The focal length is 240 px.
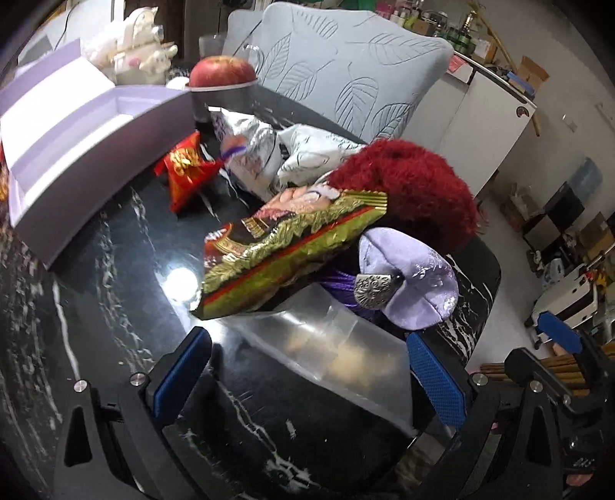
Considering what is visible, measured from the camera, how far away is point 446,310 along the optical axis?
9.3 cm

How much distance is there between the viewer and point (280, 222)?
0.317 ft

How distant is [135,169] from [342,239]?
0.211 meters

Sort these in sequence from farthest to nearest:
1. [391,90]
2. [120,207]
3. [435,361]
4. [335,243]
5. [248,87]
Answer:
[391,90], [248,87], [120,207], [335,243], [435,361]

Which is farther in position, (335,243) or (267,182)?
(267,182)

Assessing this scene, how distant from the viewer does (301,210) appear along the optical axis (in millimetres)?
100

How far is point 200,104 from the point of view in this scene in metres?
0.199

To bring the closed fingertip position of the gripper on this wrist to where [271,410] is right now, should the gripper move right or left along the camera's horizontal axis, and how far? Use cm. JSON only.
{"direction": "left", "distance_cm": 1.8}

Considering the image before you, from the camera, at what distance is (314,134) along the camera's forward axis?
0.567 ft

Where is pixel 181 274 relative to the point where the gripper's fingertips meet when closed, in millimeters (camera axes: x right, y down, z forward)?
(-80, -25, 7)

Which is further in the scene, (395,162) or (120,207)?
(120,207)

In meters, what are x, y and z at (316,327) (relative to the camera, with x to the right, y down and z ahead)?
(0.004, 0.029, 0.099)

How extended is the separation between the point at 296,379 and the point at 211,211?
0.435 feet

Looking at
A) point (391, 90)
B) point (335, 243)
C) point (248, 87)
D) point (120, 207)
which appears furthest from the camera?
point (391, 90)

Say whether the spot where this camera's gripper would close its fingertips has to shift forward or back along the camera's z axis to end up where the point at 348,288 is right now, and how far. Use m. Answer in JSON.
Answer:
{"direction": "back", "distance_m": 0.026}

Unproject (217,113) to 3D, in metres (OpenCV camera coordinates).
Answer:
(-0.077, -0.126, 0.164)

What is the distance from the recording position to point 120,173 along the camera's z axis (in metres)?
0.157

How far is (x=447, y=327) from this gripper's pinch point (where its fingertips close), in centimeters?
10.7

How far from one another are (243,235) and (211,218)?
83mm

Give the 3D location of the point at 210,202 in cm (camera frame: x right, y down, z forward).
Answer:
(-7.6, -4.6, 17.2)

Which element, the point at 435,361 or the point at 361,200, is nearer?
the point at 435,361

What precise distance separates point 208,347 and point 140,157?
0.193 metres

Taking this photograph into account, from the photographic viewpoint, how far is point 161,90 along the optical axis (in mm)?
189

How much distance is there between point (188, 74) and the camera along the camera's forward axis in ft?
1.237

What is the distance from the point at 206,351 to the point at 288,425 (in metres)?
0.058

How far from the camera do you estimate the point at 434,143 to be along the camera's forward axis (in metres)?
1.182

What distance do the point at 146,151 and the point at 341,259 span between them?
0.698ft
